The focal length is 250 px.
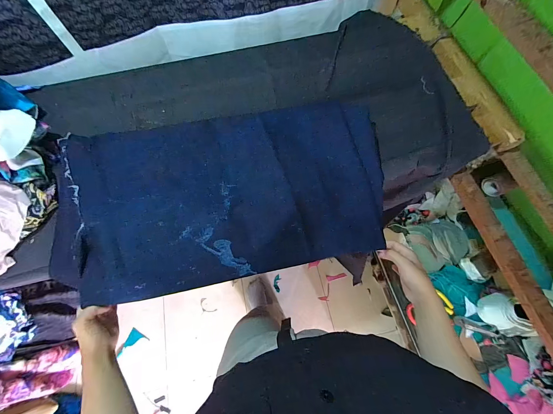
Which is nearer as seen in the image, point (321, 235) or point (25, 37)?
point (321, 235)

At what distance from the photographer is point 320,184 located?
50.8 centimetres

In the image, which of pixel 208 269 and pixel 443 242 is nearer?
pixel 208 269

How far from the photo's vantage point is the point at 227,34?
0.80 meters

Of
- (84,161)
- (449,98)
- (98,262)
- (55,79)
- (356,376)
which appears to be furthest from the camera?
(55,79)

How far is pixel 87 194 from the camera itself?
454 mm

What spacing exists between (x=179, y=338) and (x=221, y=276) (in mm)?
964

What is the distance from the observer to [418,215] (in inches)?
29.54

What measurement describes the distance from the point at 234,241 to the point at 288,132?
0.817ft

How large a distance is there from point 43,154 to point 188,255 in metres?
0.40

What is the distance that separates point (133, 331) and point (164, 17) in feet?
4.29

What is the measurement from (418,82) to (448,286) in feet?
1.76

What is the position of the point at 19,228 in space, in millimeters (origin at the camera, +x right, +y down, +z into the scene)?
(-486, 40, 476)

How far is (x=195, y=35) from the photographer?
0.79 m

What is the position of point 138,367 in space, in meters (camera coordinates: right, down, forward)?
(-0.643, 0.748, 1.173)

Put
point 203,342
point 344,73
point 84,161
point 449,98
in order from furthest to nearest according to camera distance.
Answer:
point 203,342 > point 344,73 > point 449,98 > point 84,161

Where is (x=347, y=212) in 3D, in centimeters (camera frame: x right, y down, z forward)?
(14.7, 1.2, 52.0)

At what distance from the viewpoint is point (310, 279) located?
4.329 ft

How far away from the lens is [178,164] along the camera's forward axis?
0.50 meters

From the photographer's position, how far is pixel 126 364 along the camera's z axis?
1167mm

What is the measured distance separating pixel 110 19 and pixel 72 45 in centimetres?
13.2

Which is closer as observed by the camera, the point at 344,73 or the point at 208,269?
the point at 208,269

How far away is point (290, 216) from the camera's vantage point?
19.10 inches
